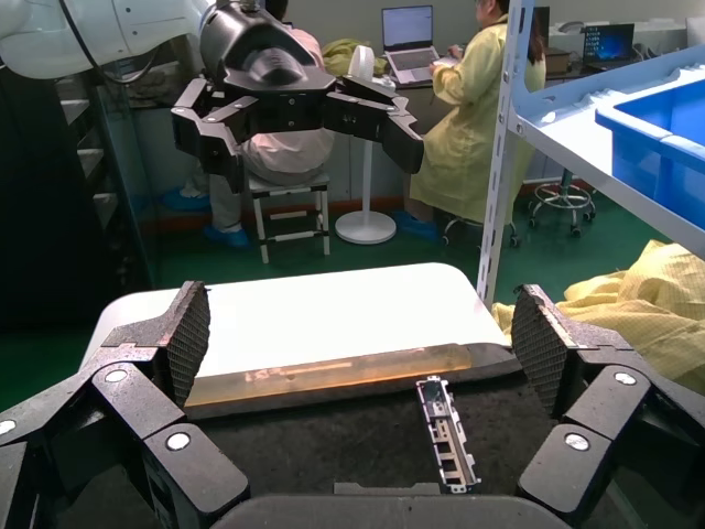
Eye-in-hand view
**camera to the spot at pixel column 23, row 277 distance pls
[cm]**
About 174.7 cm

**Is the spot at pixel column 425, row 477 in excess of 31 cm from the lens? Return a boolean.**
True

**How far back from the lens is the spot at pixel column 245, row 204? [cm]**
About 236.0 cm

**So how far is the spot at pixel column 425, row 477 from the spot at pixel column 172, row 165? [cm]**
About 220.4 cm

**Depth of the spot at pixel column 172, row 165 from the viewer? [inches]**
About 91.6 in

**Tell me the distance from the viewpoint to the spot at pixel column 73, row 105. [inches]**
About 65.3 in

